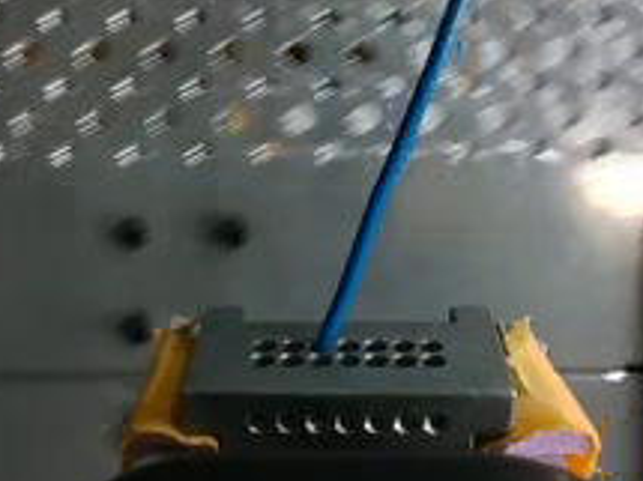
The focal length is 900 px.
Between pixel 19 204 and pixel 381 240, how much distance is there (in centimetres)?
11.0

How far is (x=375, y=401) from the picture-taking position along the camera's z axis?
0.111m

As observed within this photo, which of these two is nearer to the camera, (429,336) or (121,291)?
(429,336)

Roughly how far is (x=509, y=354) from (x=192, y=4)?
0.178 meters

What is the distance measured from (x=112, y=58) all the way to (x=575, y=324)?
16.3 cm

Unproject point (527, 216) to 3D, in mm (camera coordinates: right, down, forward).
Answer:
(63, -7, 275)

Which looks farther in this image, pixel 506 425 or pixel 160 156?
pixel 160 156

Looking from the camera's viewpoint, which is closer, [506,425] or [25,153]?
[506,425]

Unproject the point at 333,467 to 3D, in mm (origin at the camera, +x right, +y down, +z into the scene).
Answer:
(1, 20, 80)

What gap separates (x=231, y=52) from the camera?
0.881 feet

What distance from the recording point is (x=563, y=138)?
0.892 ft

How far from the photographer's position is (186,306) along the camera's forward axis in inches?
10.91

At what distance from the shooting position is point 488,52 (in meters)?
0.269

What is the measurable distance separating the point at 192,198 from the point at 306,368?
0.165 metres

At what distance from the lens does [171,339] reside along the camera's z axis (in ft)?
0.414

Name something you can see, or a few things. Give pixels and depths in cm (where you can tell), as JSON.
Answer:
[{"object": "blue cable", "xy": [408, 120]}, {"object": "grey connector", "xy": [351, 357], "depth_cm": 11.8}]

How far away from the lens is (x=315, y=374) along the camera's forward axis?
11.4 cm

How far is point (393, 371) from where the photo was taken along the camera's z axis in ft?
0.376
